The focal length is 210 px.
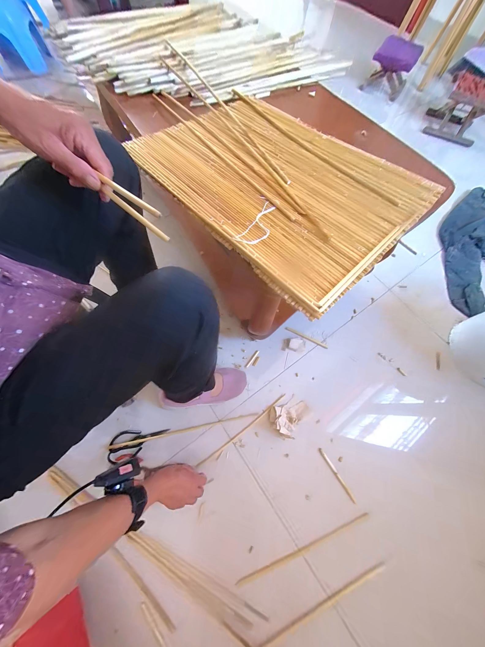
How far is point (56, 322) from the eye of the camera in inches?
11.21

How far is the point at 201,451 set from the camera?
0.588m

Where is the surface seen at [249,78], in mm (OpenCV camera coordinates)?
(21, -767, 658)

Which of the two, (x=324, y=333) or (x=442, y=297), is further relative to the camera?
(x=442, y=297)

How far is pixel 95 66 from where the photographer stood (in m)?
0.561

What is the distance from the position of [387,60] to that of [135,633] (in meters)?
2.605

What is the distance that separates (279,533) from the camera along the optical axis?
531 mm

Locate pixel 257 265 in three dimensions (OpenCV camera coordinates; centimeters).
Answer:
(2.4, -9.8, 35.3)

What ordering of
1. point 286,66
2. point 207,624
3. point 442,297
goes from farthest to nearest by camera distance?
point 442,297, point 286,66, point 207,624

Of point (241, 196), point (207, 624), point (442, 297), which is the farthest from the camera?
point (442, 297)

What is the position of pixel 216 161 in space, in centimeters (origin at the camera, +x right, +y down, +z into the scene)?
(-5.6, -35.3, 45.7)

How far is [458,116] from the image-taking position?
1.283 m

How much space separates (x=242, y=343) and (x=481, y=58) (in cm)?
240.1

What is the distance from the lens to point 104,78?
554 mm

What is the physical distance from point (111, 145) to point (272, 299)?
41.4 centimetres

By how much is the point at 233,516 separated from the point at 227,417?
233mm

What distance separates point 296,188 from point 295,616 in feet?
3.124

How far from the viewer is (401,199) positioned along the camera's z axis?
0.431 metres

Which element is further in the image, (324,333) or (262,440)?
(324,333)

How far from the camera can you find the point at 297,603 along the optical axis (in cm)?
49.6

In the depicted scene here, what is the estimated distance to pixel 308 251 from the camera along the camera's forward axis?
0.375 meters

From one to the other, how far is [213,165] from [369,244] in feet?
1.159

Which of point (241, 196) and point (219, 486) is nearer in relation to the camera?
point (241, 196)
